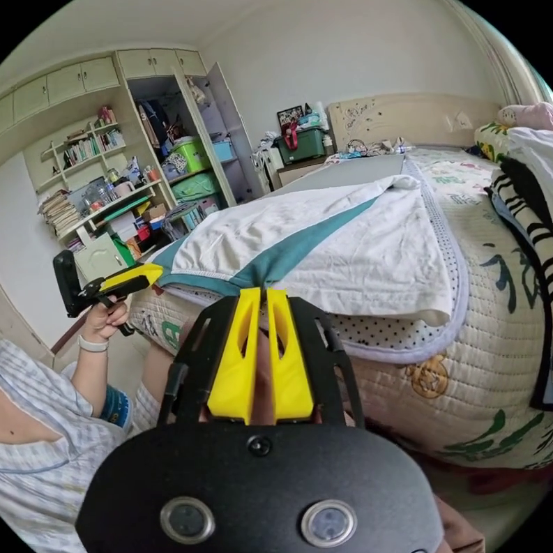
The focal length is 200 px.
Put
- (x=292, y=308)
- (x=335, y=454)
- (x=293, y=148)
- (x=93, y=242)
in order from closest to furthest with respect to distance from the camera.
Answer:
1. (x=335, y=454)
2. (x=292, y=308)
3. (x=93, y=242)
4. (x=293, y=148)

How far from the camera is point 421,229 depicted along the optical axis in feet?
0.74

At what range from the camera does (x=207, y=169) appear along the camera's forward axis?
7.797 ft

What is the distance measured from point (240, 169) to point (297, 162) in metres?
1.12

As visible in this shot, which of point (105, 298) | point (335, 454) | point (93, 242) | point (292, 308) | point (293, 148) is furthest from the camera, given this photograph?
point (293, 148)

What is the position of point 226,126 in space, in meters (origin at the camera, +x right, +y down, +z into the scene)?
(-0.687, -2.255, 2.456)

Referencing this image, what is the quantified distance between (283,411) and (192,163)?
2.80 meters

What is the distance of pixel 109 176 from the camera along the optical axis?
166.9 cm

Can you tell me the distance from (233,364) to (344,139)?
258.4 centimetres

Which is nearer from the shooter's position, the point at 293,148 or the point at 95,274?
the point at 95,274

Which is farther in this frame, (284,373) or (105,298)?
(105,298)

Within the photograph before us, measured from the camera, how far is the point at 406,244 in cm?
20.5

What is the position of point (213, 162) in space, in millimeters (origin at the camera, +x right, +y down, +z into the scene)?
(-766, -1480, 2252)

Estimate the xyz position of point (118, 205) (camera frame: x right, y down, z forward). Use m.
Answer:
(-1.647, -0.811, 1.639)

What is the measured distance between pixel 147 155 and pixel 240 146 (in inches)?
52.68

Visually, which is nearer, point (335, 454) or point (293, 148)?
point (335, 454)

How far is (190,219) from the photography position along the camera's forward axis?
6.590 feet

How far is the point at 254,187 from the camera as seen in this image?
2882 mm

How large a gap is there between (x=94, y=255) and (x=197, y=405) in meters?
2.15

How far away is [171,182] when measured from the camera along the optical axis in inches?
78.14

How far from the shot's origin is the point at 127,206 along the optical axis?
1.68 m

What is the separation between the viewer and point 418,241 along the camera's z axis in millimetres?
206

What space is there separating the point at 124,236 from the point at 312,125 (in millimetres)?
2376
